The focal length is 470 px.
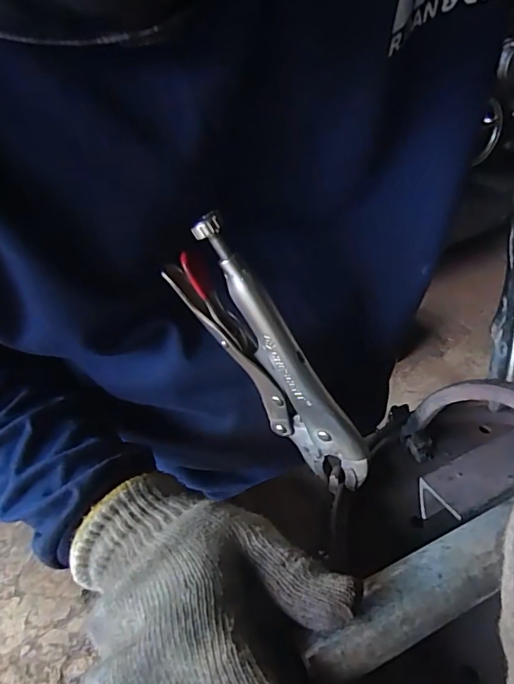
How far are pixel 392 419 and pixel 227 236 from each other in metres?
0.19

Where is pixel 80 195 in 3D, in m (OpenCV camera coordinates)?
(-0.071, -0.059, 0.188)

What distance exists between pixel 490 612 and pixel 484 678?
3.0cm

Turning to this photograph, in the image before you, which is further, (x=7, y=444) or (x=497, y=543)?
(x=7, y=444)

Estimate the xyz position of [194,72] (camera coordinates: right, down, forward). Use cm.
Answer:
(-2.3, -10.1, 17.4)

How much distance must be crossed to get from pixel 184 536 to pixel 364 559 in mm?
110

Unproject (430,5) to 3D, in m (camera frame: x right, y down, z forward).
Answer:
(0.069, -0.135, 0.187)

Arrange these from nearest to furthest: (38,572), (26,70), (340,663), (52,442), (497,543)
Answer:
(26,70)
(340,663)
(497,543)
(52,442)
(38,572)

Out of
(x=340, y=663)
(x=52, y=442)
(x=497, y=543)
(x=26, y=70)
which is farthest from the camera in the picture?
(x=52, y=442)

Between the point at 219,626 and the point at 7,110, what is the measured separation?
0.21 meters

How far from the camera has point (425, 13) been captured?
18.9 centimetres

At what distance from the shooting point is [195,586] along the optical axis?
0.669 feet

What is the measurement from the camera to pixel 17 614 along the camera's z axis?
105.1 cm

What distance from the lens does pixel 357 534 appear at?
10.94 inches

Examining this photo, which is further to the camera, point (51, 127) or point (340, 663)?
point (340, 663)

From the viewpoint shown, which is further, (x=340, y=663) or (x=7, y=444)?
(x=7, y=444)

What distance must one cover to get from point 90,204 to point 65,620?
1.14 m

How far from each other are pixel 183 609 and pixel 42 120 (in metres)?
0.20

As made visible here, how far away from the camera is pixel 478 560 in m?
0.22

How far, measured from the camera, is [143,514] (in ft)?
0.81

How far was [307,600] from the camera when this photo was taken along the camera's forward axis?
0.661 feet

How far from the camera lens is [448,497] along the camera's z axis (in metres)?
0.20

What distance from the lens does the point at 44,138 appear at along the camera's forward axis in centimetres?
17.5
